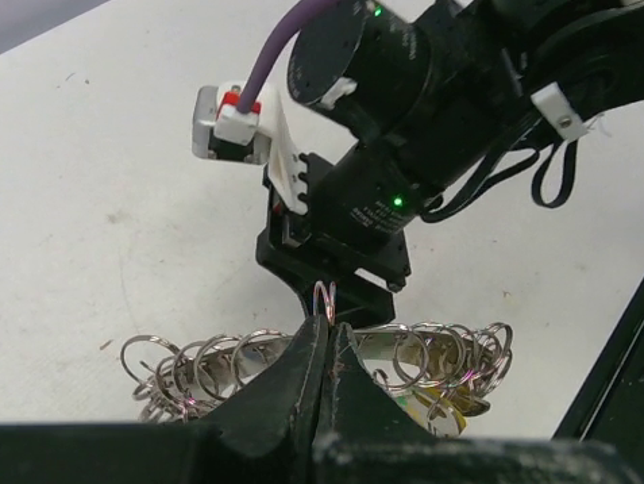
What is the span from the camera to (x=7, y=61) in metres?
0.608

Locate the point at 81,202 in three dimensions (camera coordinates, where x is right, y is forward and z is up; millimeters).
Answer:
(-232, 524, 38)

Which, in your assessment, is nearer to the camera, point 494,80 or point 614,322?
point 494,80

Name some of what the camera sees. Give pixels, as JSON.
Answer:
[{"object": "keyring", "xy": [436, 346]}]

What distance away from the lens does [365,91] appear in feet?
0.773

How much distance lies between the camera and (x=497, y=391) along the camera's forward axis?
1.530 ft

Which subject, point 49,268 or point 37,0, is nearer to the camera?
point 49,268

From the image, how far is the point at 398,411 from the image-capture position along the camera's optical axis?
0.082m

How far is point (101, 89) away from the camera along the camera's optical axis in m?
0.603

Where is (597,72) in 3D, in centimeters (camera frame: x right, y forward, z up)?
(12.0, 22.8, 7.4)

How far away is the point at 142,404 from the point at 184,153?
264 millimetres

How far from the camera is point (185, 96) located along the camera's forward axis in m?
0.611

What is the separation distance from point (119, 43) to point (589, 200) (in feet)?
1.891

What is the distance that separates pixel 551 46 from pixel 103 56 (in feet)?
1.807

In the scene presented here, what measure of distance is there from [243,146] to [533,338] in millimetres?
359

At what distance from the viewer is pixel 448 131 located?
263mm

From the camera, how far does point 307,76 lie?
241mm

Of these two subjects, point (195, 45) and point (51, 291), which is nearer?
point (51, 291)
